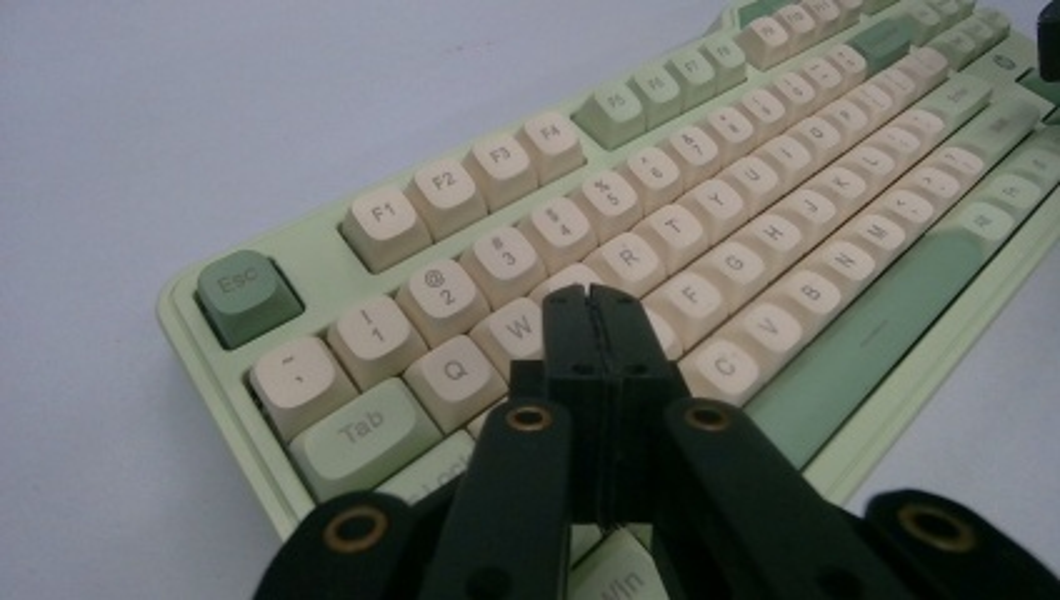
**Question:** On a mirror-reversed display of this view, which side of the key @ (298, 381) would the green space bar show up on, right or left?
**Answer:** left

**Question:** In a Ken Burns effect going from the green space bar to the key @ (298, 381), does the view drift left or right?
**Answer:** left

